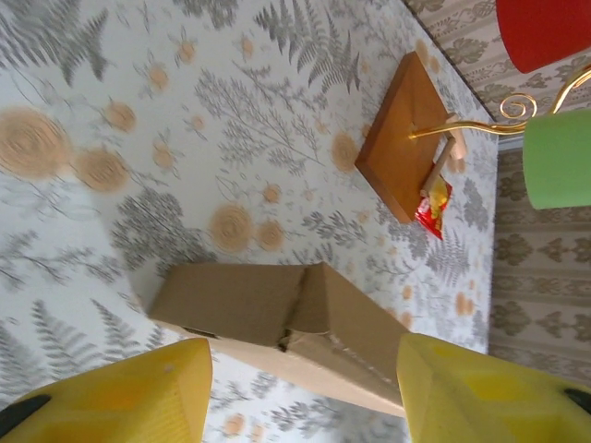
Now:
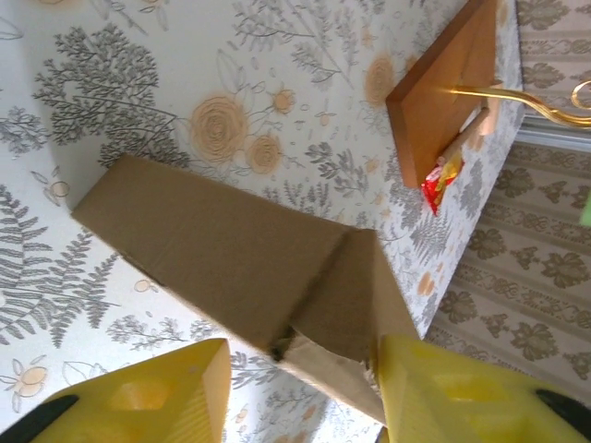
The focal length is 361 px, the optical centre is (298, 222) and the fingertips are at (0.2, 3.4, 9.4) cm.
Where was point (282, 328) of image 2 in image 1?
[282, 332]
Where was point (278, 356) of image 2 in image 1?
[283, 348]
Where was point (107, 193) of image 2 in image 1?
[167, 293]
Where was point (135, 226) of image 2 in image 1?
[190, 307]
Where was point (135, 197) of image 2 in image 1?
[186, 290]
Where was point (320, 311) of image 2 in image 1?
[303, 315]
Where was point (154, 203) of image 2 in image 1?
[199, 288]
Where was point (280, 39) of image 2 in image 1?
[255, 153]
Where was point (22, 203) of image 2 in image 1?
[117, 316]
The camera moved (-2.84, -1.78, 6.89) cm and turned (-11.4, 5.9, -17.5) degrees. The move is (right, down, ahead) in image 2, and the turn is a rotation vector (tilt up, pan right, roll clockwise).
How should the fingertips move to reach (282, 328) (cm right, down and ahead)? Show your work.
Match in image 1: (282, 332)
Lens distortion: small
Without the rotation = (282, 332) rotated by (11.4, -5.9, 17.5) degrees = (225, 244)
Disparity in y = 244 - 328 = -84 px
Pixels from centre = 244 - 222 = 22 px
Depth = (focal length * move down - pixels from centre * move ahead) / disparity = (361 * (-1.78) - 22 * 6.89) / (-84) = (-642.58 - 151.58) / (-84) = -794.16 / (-84) = 9.5 cm
Right of the camera = (x - centre x) * depth / focal length = (282 - 298) * 9.5 / 361 = -0.4 cm
Down from the camera = (y - centre y) * depth / focal length = (328 - 222) * 9.5 / 361 = 2.8 cm
Offset = (right, down, depth) - fingertips = (-0.4, 2.8, 9.5) - (0.2, 3.4, 9.4) = (-0.6, -0.6, 0.1) cm
Is that point where the fingertips would close? yes
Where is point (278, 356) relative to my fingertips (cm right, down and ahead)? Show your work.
Match in image 1: (283, 348)
Lens distortion: small
Without the rotation = (283, 348) rotated by (11.4, -5.9, 17.5) degrees = (222, 259)
Disparity in y = 259 - 356 = -97 px
Pixels from centre = 259 - 222 = 37 px
Depth = (focal length * move down - pixels from centre * move ahead) / disparity = (361 * (-1.78) - 37 * 6.89) / (-97) = (-642.58 - 254.93) / (-97) = -897.51 / (-97) = 9.3 cm
Right of the camera = (x - centre x) * depth / focal length = (278 - 298) * 9.3 / 361 = -0.5 cm
Down from the camera = (y - centre y) * depth / focal length = (356 - 222) * 9.3 / 361 = 3.5 cm
Offset = (right, down, depth) - fingertips = (-0.5, 3.5, 9.3) - (0.2, 3.4, 9.4) = (-0.7, 0.1, -0.1) cm
Is that point where the fingertips would close? yes
